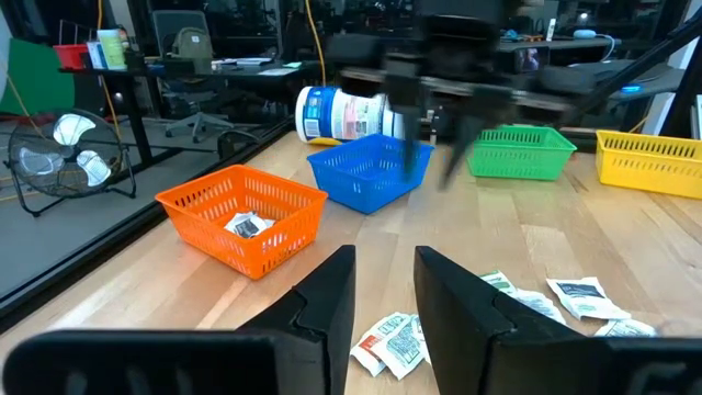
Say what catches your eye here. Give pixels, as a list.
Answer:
- blue bin (368, 173)

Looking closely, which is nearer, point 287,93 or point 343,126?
point 343,126

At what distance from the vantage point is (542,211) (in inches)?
17.99

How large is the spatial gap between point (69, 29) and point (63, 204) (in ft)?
5.024

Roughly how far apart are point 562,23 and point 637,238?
2.257 metres

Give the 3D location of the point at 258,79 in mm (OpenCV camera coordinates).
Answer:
(-505, -639, 1866)

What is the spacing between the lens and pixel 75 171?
6.230 feet

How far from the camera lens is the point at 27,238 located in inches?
64.14

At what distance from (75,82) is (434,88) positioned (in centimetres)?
290.4

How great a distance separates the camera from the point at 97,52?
198.9 centimetres

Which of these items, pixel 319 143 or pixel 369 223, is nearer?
pixel 369 223

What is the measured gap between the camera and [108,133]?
205.4 cm

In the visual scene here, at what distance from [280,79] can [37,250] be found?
1.349 m

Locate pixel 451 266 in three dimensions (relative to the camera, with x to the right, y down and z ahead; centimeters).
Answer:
(2.4, 1.6, 8.8)

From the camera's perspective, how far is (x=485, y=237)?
0.402 m

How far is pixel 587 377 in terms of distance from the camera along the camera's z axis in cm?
3.7

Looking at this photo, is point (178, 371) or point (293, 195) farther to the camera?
point (293, 195)

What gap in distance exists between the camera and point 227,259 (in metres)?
0.350
